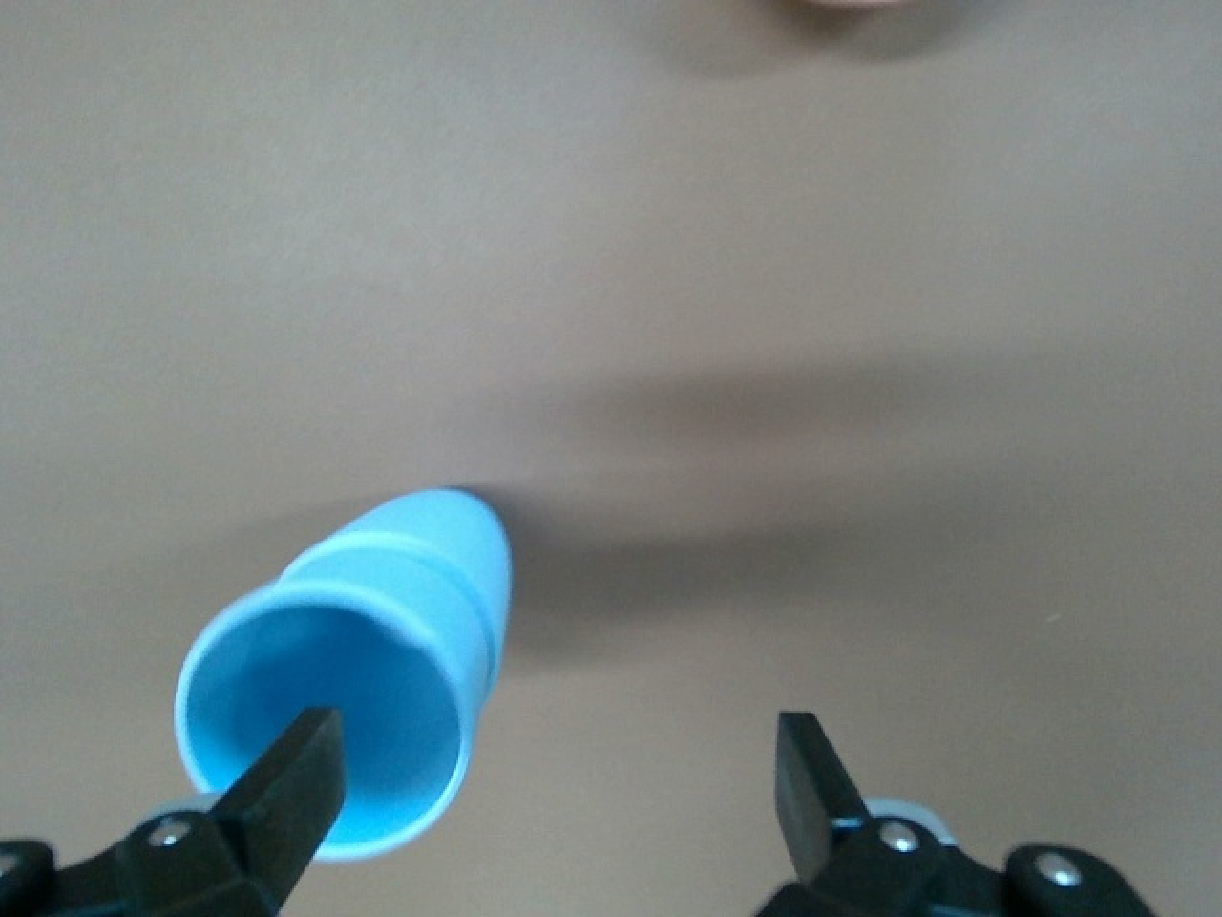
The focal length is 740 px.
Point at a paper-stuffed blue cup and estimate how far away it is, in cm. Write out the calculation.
Location: (363, 587)
Edges: (250, 593), (476, 721)
Size in pixels = √((476 - 250)² + (721 - 593)²) = 260 px
Actual size ≈ 6.9 cm
Depth = focal length · actual size / size in pixels = 740 · 6.9 / 260 = 19.6 cm
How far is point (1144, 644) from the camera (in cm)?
36.1
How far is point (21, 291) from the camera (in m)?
0.313
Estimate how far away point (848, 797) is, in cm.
11.6
